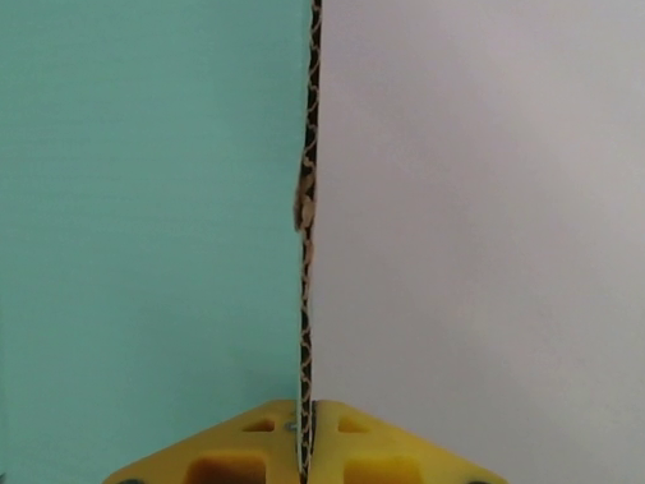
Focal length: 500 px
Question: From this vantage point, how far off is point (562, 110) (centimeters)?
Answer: 25.8cm

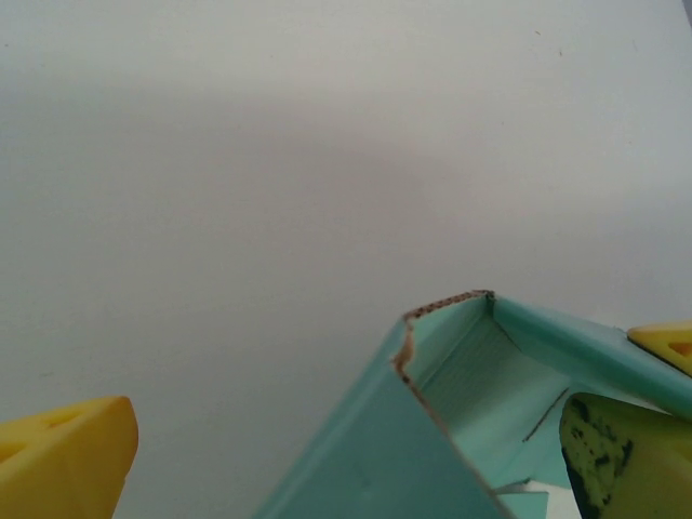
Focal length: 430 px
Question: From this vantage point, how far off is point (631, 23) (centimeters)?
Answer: 41.5cm

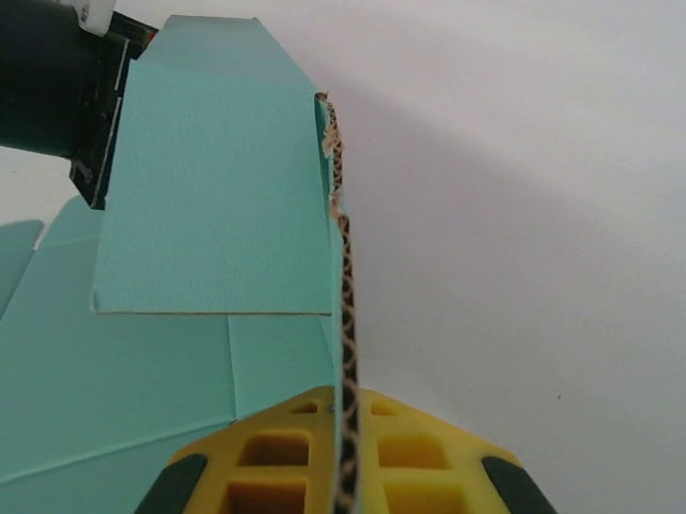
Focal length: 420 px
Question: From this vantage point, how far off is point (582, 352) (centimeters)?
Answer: 19.5cm

